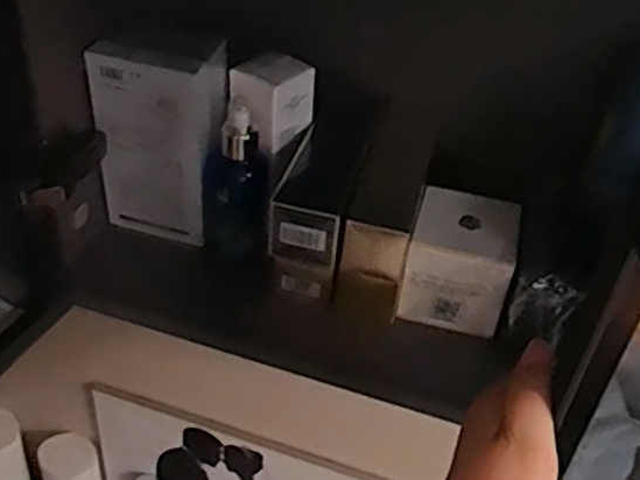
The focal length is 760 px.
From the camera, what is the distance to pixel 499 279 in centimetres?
56.2

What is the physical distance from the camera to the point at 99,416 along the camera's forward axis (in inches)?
46.64

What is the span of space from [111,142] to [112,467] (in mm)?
781

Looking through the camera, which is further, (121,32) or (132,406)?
(132,406)

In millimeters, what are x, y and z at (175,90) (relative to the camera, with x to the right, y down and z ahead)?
(-108, -112, 561)

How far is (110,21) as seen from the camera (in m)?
0.565

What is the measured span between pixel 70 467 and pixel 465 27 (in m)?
0.972

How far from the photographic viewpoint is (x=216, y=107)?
1.976 ft

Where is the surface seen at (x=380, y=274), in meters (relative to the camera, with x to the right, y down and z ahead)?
(0.046, 0.026, 0.580)

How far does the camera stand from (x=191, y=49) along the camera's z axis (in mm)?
634

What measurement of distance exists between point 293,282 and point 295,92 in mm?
152

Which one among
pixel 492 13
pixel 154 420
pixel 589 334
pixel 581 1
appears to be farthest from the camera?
pixel 154 420

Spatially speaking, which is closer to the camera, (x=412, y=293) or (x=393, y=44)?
(x=412, y=293)

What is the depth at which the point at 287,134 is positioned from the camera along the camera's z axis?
0.620 meters

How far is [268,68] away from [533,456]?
14.38 inches

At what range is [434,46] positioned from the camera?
0.661 m

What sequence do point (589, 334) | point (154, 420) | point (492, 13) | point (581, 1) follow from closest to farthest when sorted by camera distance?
point (589, 334), point (581, 1), point (492, 13), point (154, 420)

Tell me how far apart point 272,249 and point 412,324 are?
12.7 centimetres

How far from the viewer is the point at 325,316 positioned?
23.98 inches

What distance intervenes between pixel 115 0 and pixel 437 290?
1.060 ft

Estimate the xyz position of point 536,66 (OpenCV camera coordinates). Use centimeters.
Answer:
(17.0, -13.6, 60.0)

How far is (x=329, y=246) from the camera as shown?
0.568 metres

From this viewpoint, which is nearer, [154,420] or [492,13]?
[492,13]
